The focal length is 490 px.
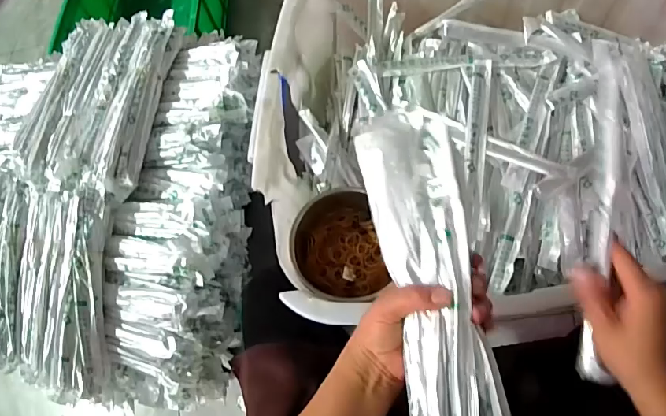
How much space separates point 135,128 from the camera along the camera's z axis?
63.5 centimetres

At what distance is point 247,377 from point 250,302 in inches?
3.20

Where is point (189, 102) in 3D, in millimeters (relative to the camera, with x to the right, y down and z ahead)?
(-210, -143, 664)

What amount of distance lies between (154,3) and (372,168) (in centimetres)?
114.7

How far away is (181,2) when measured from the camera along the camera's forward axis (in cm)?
116.5

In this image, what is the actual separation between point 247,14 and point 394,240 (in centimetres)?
98.2

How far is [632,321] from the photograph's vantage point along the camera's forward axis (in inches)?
11.28

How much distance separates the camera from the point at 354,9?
27.14 inches

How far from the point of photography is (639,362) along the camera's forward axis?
27.6cm

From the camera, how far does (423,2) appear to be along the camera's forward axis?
2.379 feet

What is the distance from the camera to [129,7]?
4.105 feet

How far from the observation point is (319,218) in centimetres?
60.6

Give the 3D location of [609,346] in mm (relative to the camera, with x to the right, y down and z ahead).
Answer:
(192, 107, 299)

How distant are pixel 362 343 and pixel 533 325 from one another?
610 mm

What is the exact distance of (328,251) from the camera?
590 millimetres

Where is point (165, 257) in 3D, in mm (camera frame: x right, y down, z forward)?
(-213, 65, 583)
